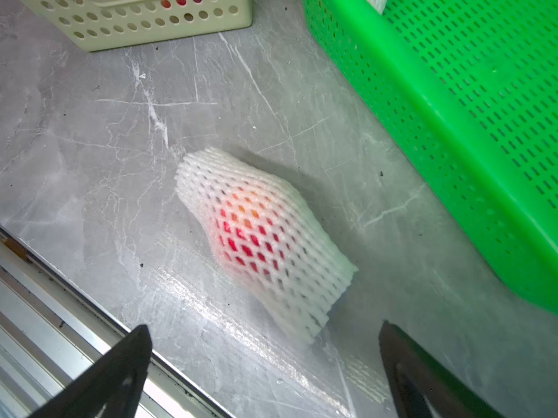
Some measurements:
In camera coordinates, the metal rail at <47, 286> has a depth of 21.5 cm.
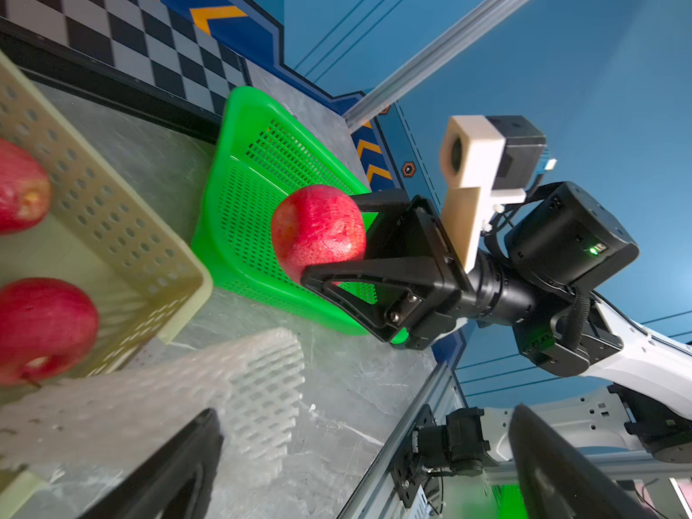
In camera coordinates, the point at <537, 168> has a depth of 16.0 cm.
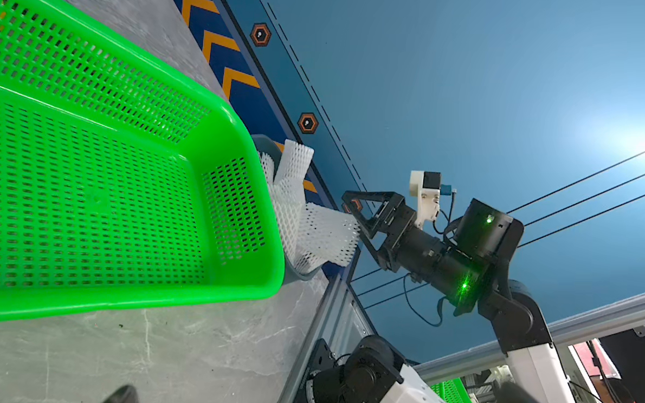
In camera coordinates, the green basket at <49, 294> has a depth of 22.5 cm.
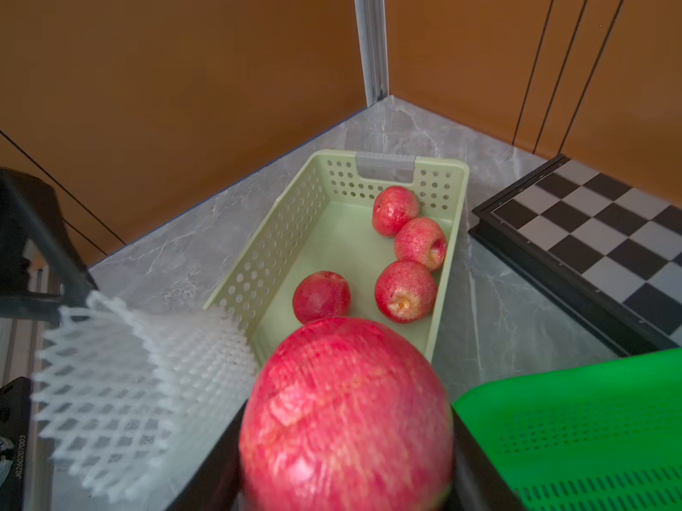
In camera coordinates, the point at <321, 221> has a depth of 44.3 cm.
